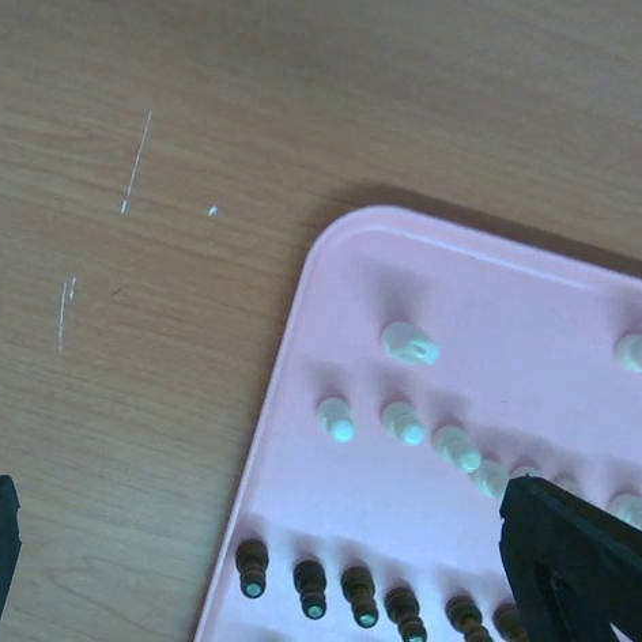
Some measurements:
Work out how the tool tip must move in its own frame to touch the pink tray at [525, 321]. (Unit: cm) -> 12.1 cm to the right / 3.1 cm down / 14.7 cm forward
